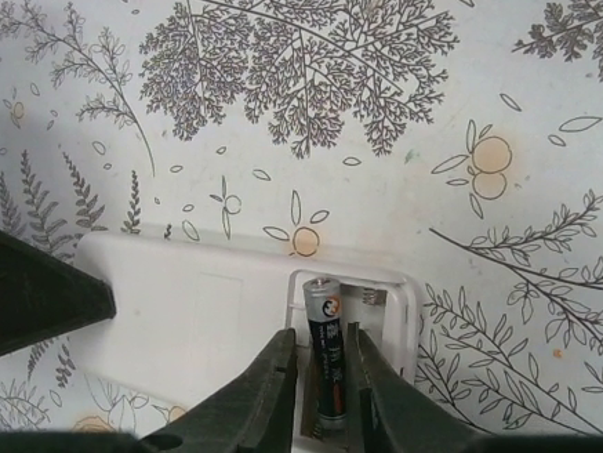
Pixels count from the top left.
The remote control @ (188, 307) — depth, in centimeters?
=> In this image, the depth of the remote control @ (188, 307) is roughly 17.2 cm.
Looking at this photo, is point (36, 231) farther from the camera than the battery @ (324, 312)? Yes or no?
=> Yes.
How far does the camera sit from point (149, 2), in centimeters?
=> In camera coordinates, point (149, 2) has a depth of 21.2 cm.
